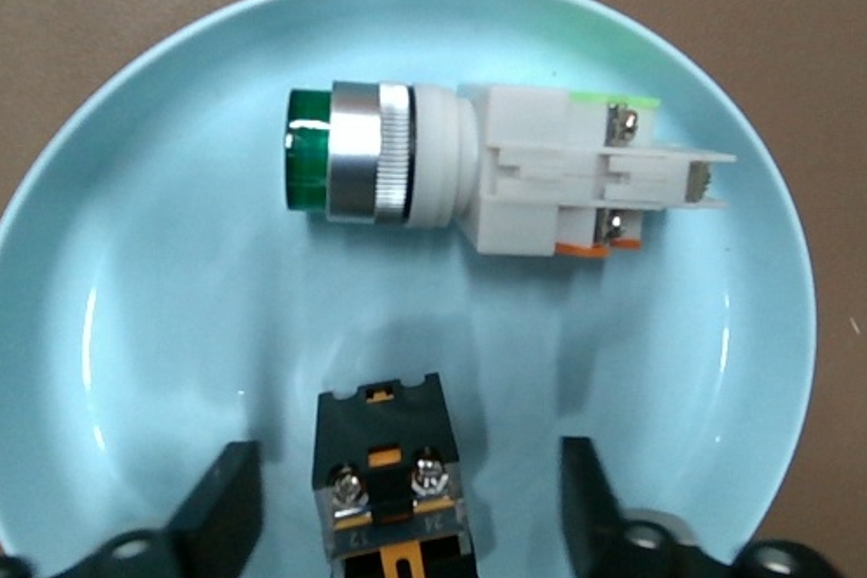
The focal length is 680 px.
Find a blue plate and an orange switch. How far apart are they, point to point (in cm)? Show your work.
Blue plate: at (100, 308), depth ≈ 14.3 cm
Orange switch: at (395, 502), depth ≈ 13.2 cm
Offset across the image ≈ 7.3 cm
Depth offset = 14.3 - 13.2 = 1.1 cm
Straight-line distance = sqrt(offset across the image^2 + depth offset^2) = sqrt(7.3^2 + 1.1^2) = 7.4 cm
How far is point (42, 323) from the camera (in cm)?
14.0
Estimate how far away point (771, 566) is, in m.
0.100
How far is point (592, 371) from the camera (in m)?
0.166
